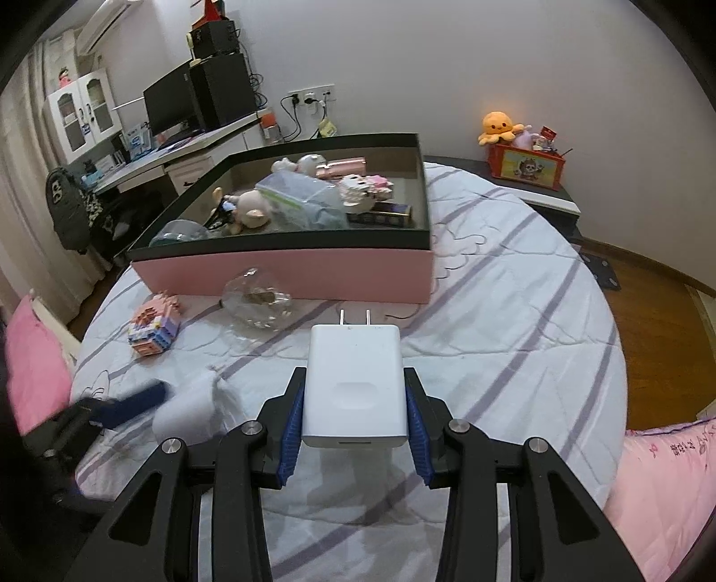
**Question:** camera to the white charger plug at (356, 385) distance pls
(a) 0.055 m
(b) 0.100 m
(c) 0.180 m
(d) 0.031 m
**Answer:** b

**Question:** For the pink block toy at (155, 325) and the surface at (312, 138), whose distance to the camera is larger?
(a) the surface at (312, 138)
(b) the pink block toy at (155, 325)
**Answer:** a

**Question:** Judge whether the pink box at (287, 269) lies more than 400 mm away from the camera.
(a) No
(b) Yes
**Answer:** a

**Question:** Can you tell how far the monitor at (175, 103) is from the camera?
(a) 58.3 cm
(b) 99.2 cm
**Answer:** b

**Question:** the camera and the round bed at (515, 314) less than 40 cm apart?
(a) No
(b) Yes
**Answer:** b

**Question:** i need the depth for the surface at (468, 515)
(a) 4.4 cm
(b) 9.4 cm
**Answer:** a

